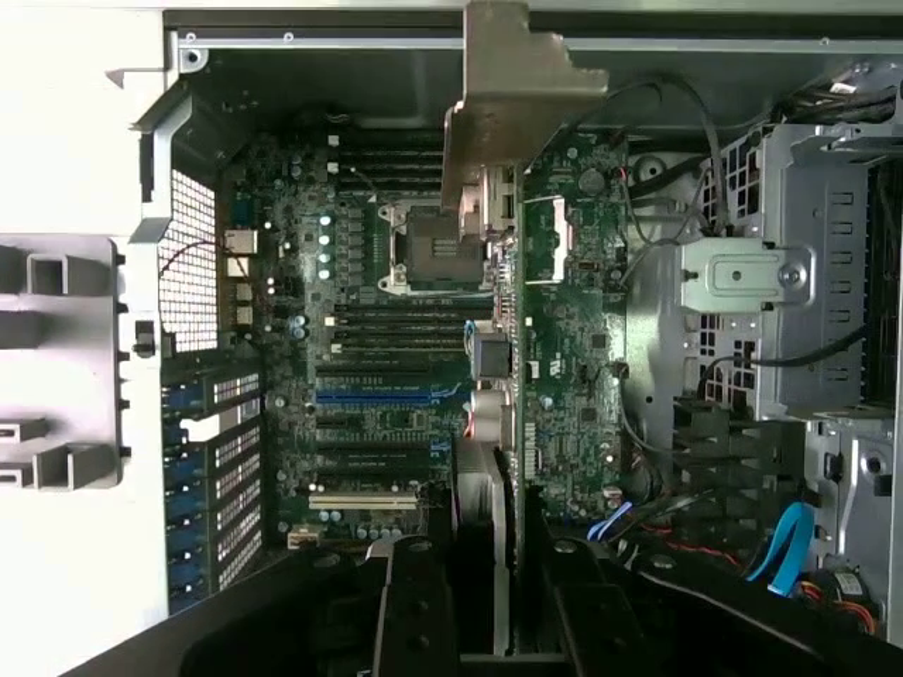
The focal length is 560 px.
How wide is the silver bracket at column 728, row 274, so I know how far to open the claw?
Roughly 4.8 centimeters
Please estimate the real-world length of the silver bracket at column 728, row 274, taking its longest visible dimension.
Roughly 8.5 centimeters
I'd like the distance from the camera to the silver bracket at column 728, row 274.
Roughly 35.7 centimeters
